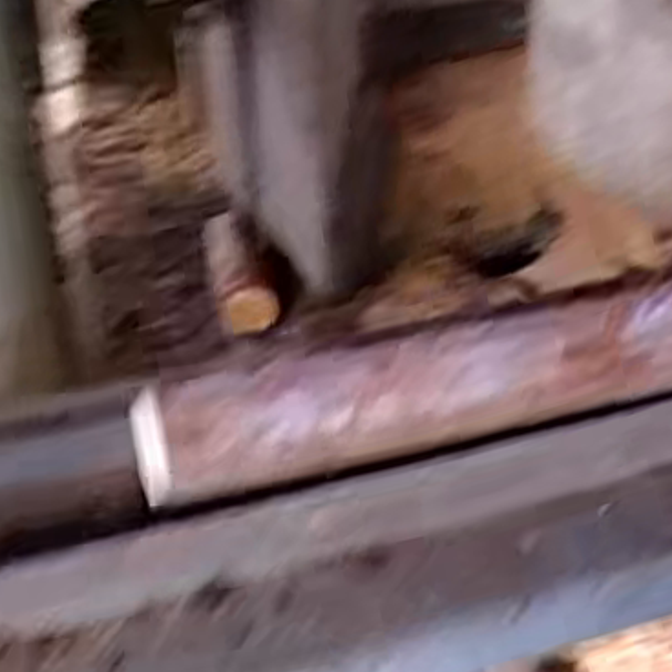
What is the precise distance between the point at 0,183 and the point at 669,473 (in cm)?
84.9

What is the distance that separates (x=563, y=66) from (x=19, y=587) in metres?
1.004

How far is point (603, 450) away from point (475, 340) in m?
0.110

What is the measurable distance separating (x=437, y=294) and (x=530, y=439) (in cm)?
209.3

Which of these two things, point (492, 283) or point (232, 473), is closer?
point (232, 473)

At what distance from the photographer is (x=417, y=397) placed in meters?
0.714

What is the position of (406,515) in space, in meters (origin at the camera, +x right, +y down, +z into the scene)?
(0.043, 0.111, 0.693)

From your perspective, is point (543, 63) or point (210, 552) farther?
point (543, 63)

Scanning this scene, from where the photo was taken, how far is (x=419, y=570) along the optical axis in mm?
667

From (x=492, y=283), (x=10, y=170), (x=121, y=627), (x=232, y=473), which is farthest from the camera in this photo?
(x=492, y=283)

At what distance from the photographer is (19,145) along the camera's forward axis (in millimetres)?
1295

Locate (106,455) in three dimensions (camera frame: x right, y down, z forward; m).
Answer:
(-0.153, 0.080, 0.736)

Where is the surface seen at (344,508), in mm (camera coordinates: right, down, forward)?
(5, 105, 682)

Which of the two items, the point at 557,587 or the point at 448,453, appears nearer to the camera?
the point at 557,587

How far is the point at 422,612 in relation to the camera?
0.627m

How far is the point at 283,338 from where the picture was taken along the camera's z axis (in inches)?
113.54

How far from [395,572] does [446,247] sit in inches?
85.01

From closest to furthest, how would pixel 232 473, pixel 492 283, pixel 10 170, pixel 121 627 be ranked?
pixel 121 627 < pixel 232 473 < pixel 10 170 < pixel 492 283

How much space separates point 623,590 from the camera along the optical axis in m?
0.648

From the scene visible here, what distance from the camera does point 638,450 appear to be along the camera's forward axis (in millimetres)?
750

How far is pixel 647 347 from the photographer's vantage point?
2.498 feet

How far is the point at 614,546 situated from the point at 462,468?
0.334 feet

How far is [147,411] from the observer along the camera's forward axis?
0.680 m
